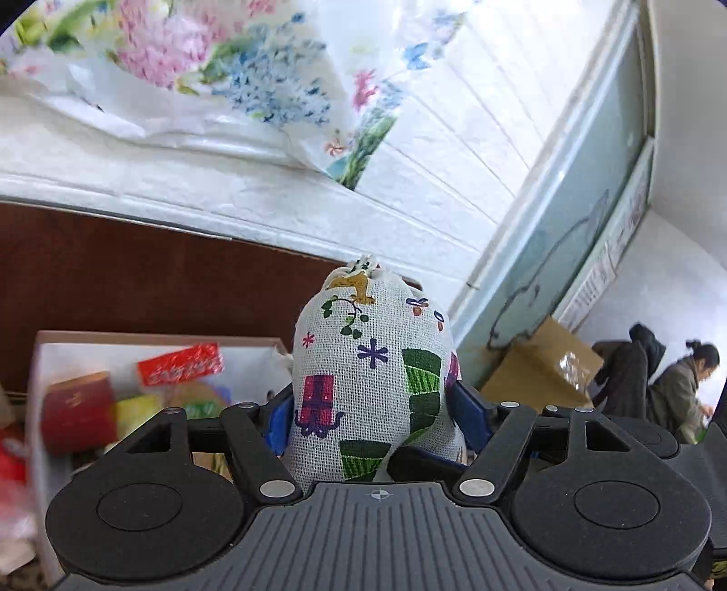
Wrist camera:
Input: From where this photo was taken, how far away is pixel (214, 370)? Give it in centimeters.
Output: 36.0
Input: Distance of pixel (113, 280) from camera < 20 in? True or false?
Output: true
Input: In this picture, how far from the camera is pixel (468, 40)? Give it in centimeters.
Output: 36.1
